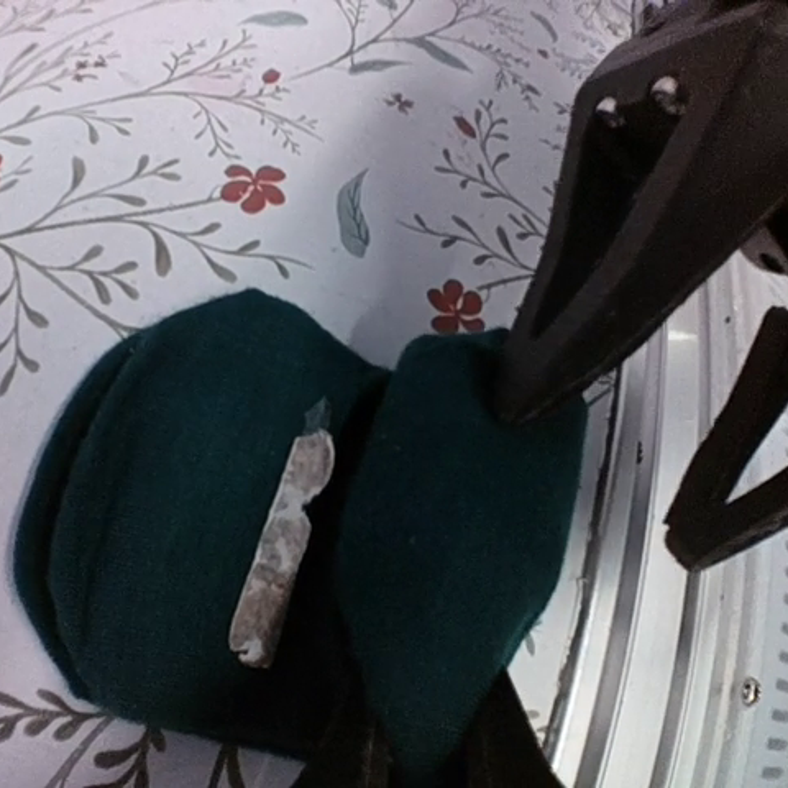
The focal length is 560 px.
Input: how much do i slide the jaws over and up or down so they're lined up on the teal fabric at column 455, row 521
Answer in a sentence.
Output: In the plane normal to the approach direction, the tool must move to align with the teal fabric at column 455, row 521 by 0.2 inches to the right and 1.3 inches up.
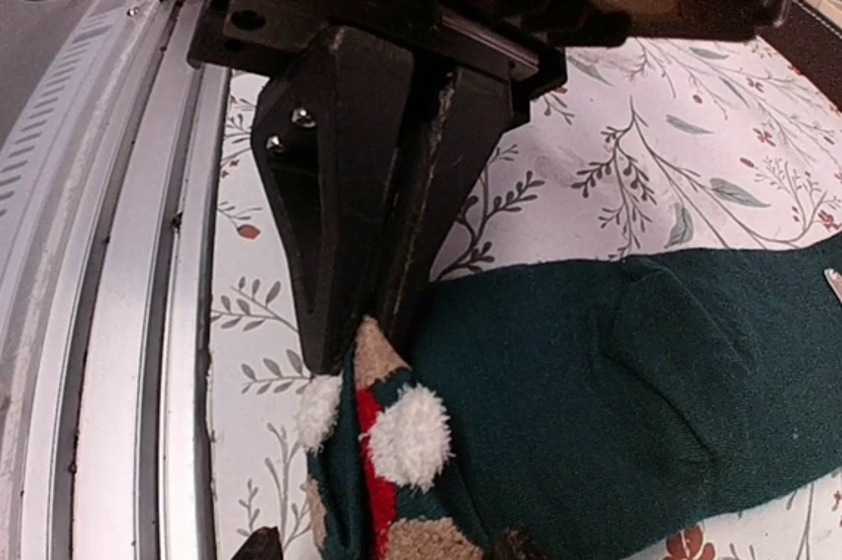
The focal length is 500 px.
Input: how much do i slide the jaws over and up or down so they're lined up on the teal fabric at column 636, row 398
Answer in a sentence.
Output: In the plane normal to the approach direction, the tool must move to align with the teal fabric at column 636, row 398 by 2.5 inches to the right and 0.5 inches up.
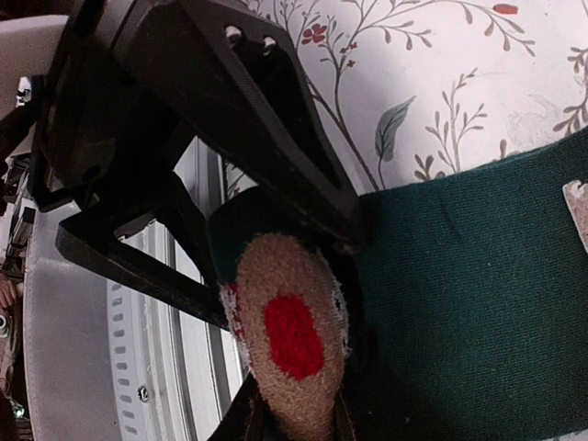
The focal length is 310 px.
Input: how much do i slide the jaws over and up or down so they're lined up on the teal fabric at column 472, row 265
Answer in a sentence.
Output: In the plane normal to the approach direction, the tool must move to align with the teal fabric at column 472, row 265 by 2.0 inches to the right and 1.6 inches up.
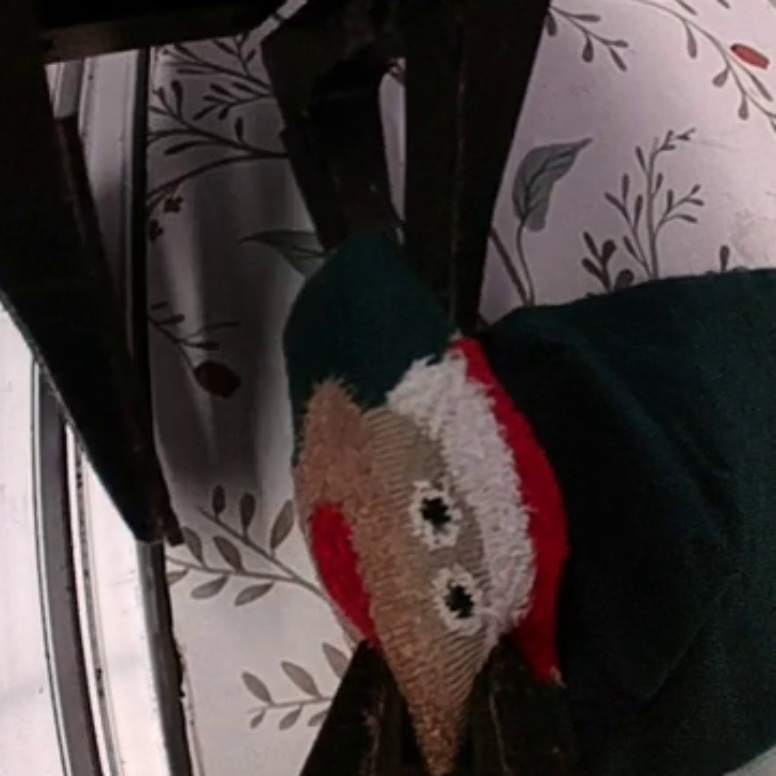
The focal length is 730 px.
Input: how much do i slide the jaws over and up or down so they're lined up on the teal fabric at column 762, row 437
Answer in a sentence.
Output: In the plane normal to the approach direction, the tool must move to align with the teal fabric at column 762, row 437 by 2.4 inches to the right and 0.4 inches up.
